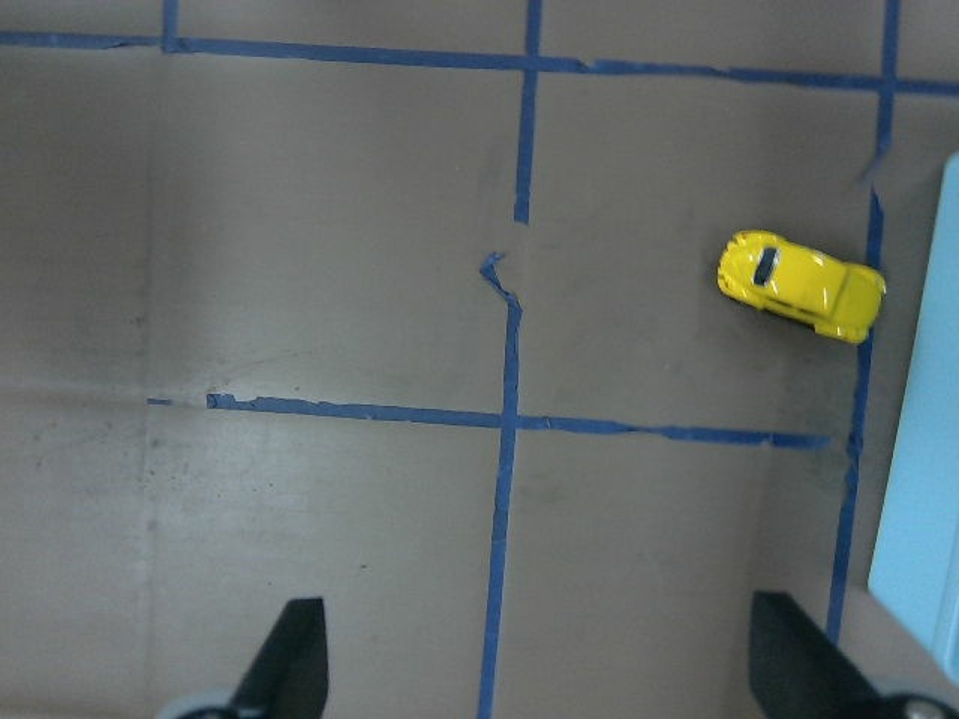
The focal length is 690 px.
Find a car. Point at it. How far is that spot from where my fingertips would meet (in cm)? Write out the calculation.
Where the fingertips would meet: pixel (535, 615), depth ≈ 16.0 cm
Car: pixel (776, 276), depth ≈ 43.5 cm
Forward = object depth - fingertip depth = 43.5 - 16.0 = 27.5 cm
Right of the fingertips ≈ 17.0 cm
Down from the fingertips ≈ -10.9 cm
Distance = √(forward² + right² + down²) = √(27.5² + 17.0² + (-10.9)²) = 34.1 cm
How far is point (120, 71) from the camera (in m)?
0.47
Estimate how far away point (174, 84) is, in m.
0.47
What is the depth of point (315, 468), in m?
0.48
